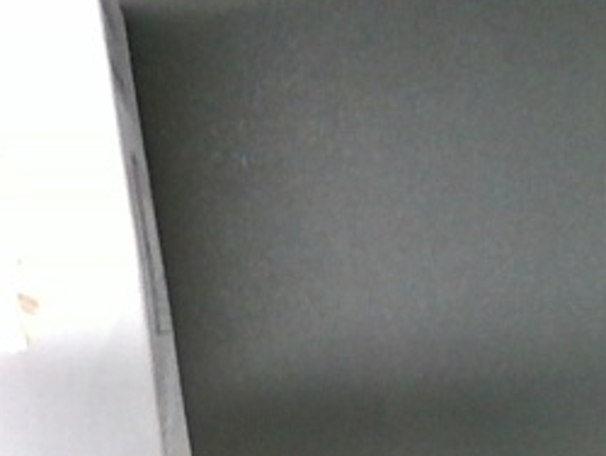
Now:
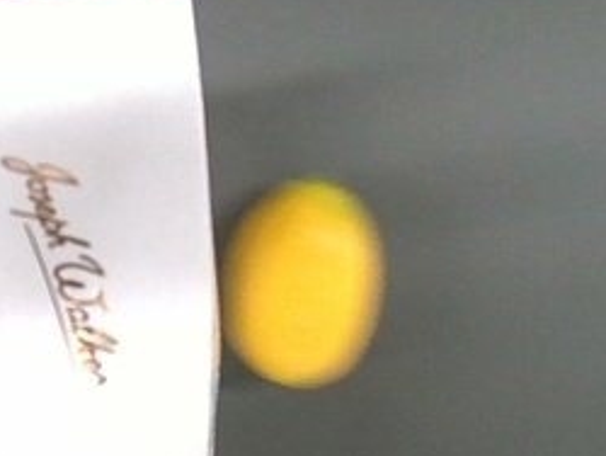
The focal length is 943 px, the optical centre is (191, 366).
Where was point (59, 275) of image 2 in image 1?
moved
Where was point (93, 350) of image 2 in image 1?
moved
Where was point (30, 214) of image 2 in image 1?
moved
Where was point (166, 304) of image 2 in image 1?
moved
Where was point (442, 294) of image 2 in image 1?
out of view
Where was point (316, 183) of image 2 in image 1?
out of view
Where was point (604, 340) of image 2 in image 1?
out of view
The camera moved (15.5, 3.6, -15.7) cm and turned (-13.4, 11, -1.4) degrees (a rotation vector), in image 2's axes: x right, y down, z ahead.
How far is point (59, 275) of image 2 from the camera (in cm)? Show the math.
Same point in image 1: it moved, so can't triangulate
Estimated depth ≈ 11.4 cm
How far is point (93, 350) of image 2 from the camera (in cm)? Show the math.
Same point in image 1: it moved, so can't triangulate
Estimated depth ≈ 11.6 cm
